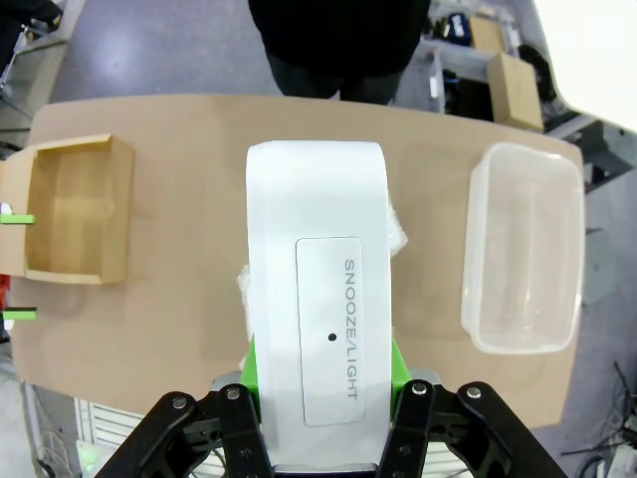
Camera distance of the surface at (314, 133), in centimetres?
60.3
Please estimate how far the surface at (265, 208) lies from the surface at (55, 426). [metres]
2.154
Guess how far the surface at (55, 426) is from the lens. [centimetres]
140.7
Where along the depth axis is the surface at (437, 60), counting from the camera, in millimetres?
1418
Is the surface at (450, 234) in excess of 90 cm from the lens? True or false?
False.
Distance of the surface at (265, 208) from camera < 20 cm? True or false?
True.
